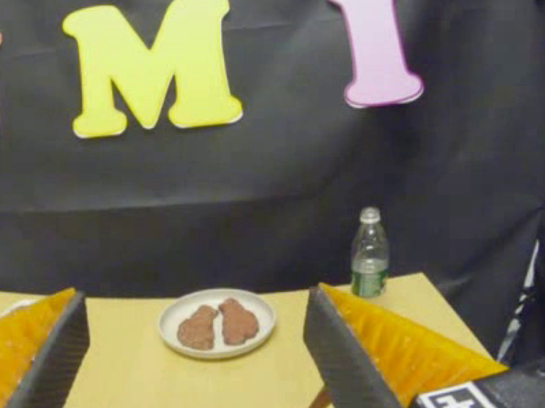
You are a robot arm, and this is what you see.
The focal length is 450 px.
Distance of the point at (272, 92) from the lens? Use cm. 87.5 cm
Distance of the point at (228, 165) from the lens? Use cm. 89.7 cm
Distance of the point at (230, 171) from the lens? Use cm. 90.0 cm
